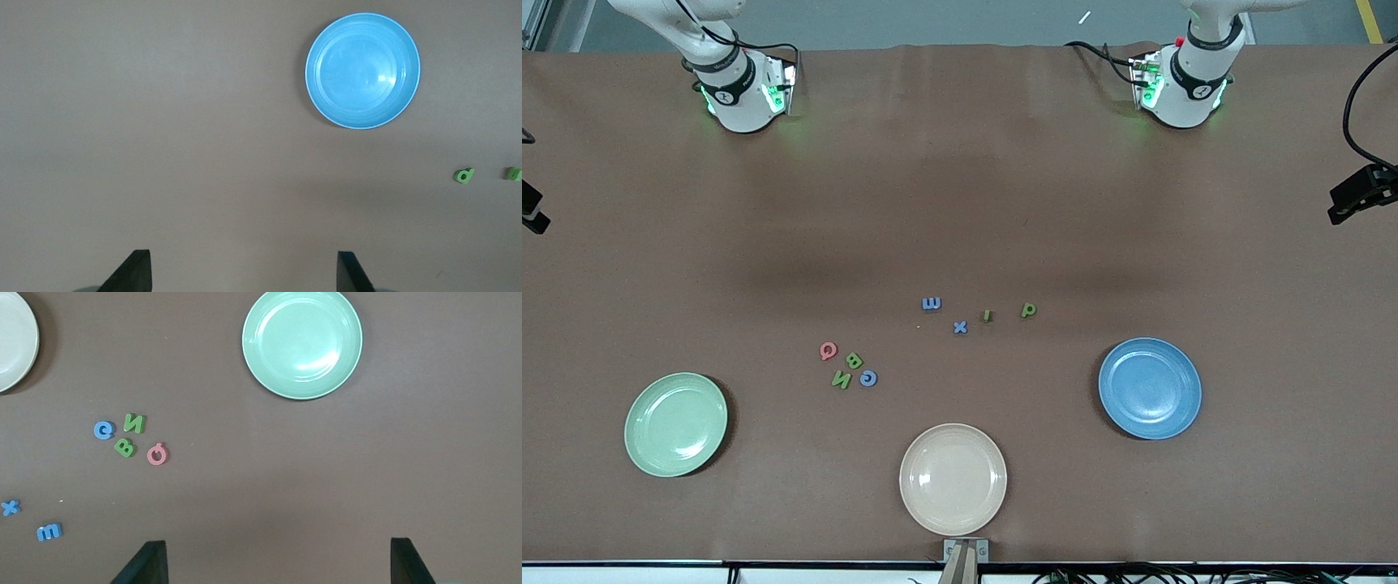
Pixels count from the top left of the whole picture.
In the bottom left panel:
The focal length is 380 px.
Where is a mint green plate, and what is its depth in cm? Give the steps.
Pixel: (302, 339)
Edge pixels: (241, 340), (362, 340)
Span in the image = 362 − 241 = 121 px
Real span ≈ 20.0 cm
Distance = focal length × real span / span in the image = 380 × 20.0 / 121 = 62.8 cm
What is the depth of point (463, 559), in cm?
62.4
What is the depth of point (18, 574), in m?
0.656
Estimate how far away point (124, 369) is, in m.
0.658
